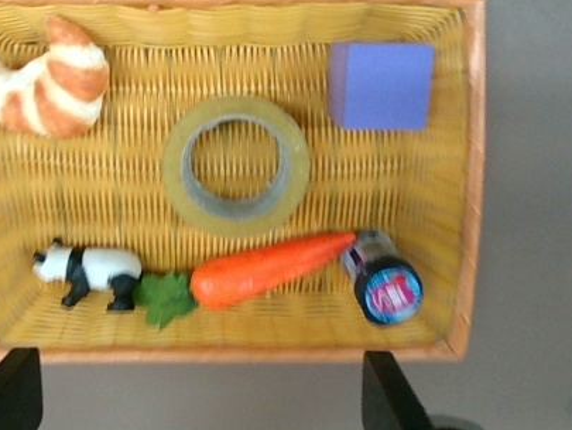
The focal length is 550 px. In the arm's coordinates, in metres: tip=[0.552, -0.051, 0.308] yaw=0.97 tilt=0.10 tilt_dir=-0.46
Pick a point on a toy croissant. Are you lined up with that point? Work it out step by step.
Toy croissant: pixel (51, 98)
Spot straight below the gripper: (219, 182)
Gap right in the picture ~ -0.121 m
Gap up in the picture ~ 0.076 m
Picture right, in the arm's axes = (cos(yaw), sin(yaw)) = (cos(0.97), sin(0.97)) = (0.565, 0.825)
Picture up, in the arm's axes = (-sin(yaw), cos(yaw)) = (-0.825, 0.565)
Move = gap right * picture right + gap up * picture up = -0.121 * (0.565, 0.825) + 0.076 * (-0.825, 0.565) = (-0.131, -0.057) m
Goal = tip + move = (0.552, -0.051) + (-0.131, -0.057) = (0.421, -0.108) m
Distance to move = sqrt((-0.131)**2 + (-0.057)**2) = 0.143 m
Lined up (within 0.02 m)? 0.143 >= 0.02, so no
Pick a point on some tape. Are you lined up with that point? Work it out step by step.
Tape: pixel (201, 208)
Spot straight below the gripper: (219, 182)
Gap right in the picture ~ -0.013 m
Gap up in the picture ~ -0.010 m
Picture right, in the arm's axes = (cos(yaw), sin(yaw)) = (cos(0.97), sin(0.97)) = (0.565, 0.825)
Picture up, in the arm's axes = (-sin(yaw), cos(yaw)) = (-0.825, 0.565)
Move = gap right * picture right + gap up * picture up = -0.013 * (0.565, 0.825) + (-0.010) * (-0.825, 0.565) = (0.001, -0.016) m
Goal = tip + move = (0.552, -0.051) + (0.001, -0.016) = (0.553, -0.067) m
Distance to move = sqrt(0.001**2 + (-0.016)**2) = 0.016 m
Lined up (within 0.02 m)? 0.016 < 0.02, so yes
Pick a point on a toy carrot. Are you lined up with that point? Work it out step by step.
Toy carrot: pixel (223, 282)
Spot straight below the gripper: (219, 182)
Gap right in the picture ~ 0.002 m
Gap up in the picture ~ -0.079 m
Picture right, in the arm's axes = (cos(yaw), sin(yaw)) = (cos(0.97), sin(0.97)) = (0.565, 0.825)
Picture up, in the arm's axes = (-sin(yaw), cos(yaw)) = (-0.825, 0.565)
Move = gap right * picture right + gap up * picture up = 0.002 * (0.565, 0.825) + (-0.079) * (-0.825, 0.565) = (0.066, -0.043) m
Goal = tip + move = (0.552, -0.051) + (0.066, -0.043) = (0.618, -0.094) m
Distance to move = sqrt(0.066**2 + (-0.043)**2) = 0.079 m
Lined up (within 0.02 m)? 0.079 >= 0.02, so no
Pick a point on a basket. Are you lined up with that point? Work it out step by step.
Basket: pixel (182, 48)
Spot straight below the gripper: (219, 182)
Gap right in the picture ~ -0.027 m
Gap up in the picture ~ 0.111 m
Picture right, in the arm's axes = (cos(yaw), sin(yaw)) = (cos(0.97), sin(0.97)) = (0.565, 0.825)
Picture up, in the arm's axes = (-sin(yaw), cos(yaw)) = (-0.825, 0.565)
Move = gap right * picture right + gap up * picture up = -0.027 * (0.565, 0.825) + 0.111 * (-0.825, 0.565) = (-0.107, 0.040) m
Goal = tip + move = (0.552, -0.051) + (-0.107, 0.040) = (0.445, -0.011) m
Distance to move = sqrt((-0.107)**2 + 0.040**2) = 0.114 m
Lined up (within 0.02 m)? 0.114 >= 0.02, so no
